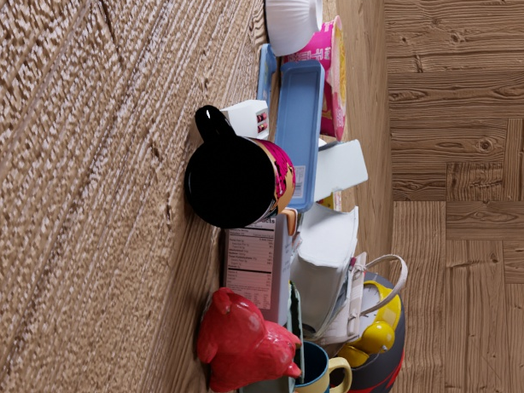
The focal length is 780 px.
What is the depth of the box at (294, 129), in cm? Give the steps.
Edge pixels: (306, 60), (297, 211)
True size ≈ 18.7 cm
Size in pixels = sqrt((306 - 297)^2 + (211 - 60)^2) = 151 px
Depth = focal length * true size / size in pixels = 780 * 18.7 / 151 = 96.6 cm
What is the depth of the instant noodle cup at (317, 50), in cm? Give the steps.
Edge pixels: (325, 22), (338, 140)
True size ≈ 17.4 cm
Size in pixels = sqrt((338 - 325)^2 + (140 - 22)^2) = 119 px
Depth = focal length * true size / size in pixels = 780 * 17.4 / 119 = 114.1 cm
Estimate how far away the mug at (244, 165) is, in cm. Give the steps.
Edge pixels: (215, 106), (215, 226)
True size ≈ 11.1 cm
Size in pixels = 226 - 106 = 120 px
Depth = focal length * true size / size in pixels = 780 * 11.1 / 120 = 72.2 cm
